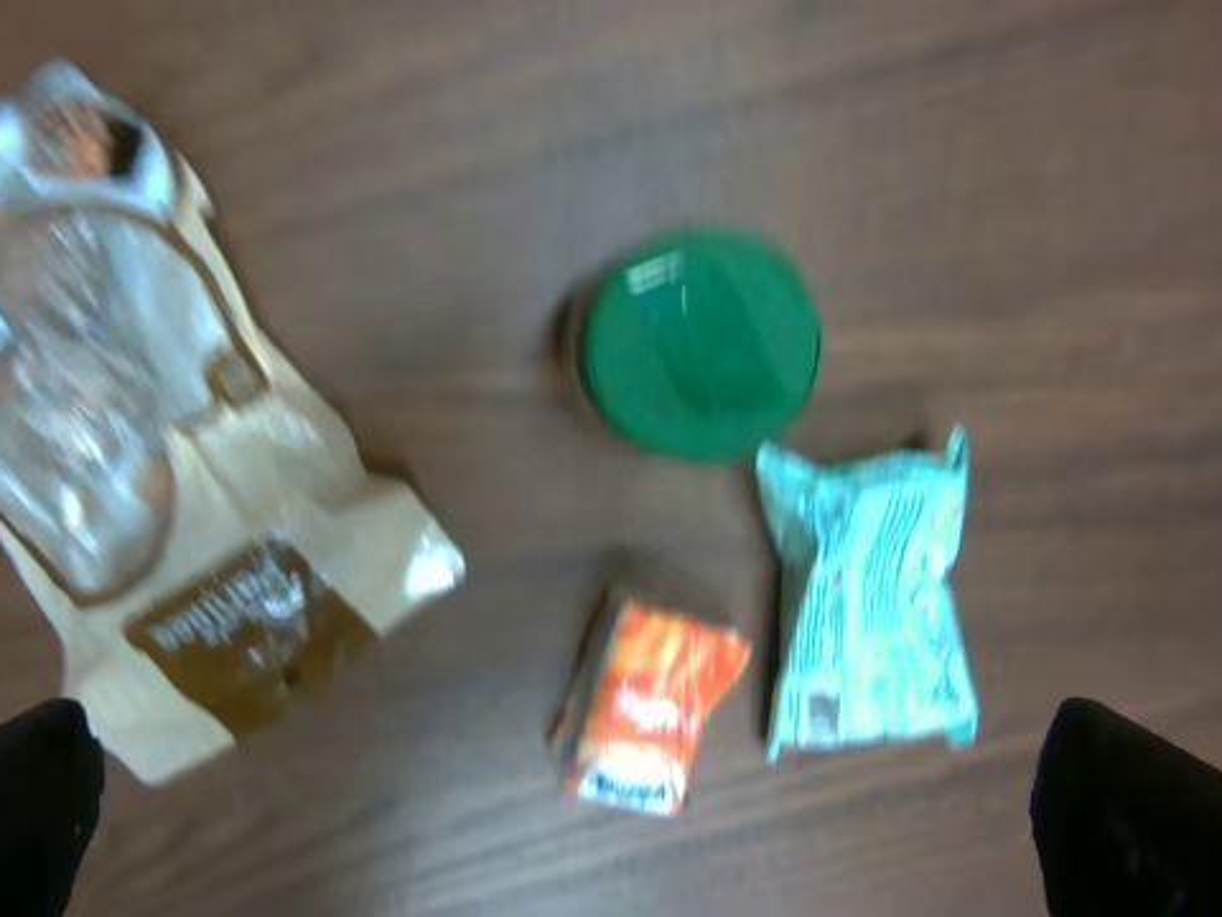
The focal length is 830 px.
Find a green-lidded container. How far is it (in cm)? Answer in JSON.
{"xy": [701, 332], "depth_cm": 22.5}
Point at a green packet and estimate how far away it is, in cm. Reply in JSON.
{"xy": [864, 518], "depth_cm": 28.0}
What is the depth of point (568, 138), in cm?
29.8
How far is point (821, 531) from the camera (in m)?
0.278
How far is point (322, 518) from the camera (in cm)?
28.7
